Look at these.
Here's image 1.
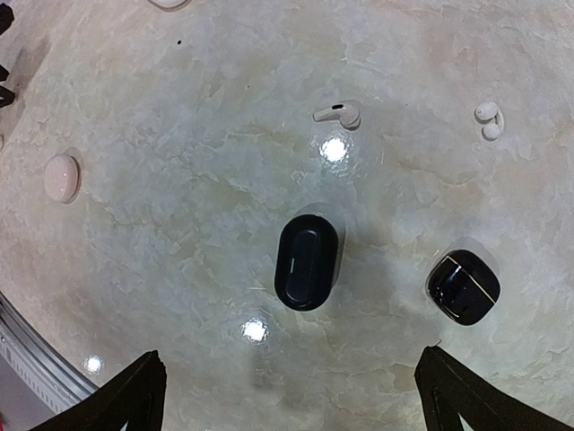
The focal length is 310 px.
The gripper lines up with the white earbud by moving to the right.
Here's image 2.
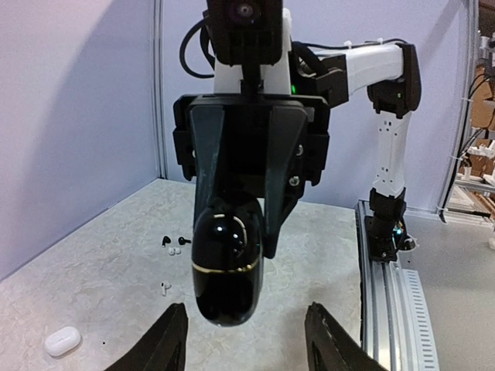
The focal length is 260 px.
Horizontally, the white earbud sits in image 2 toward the left.
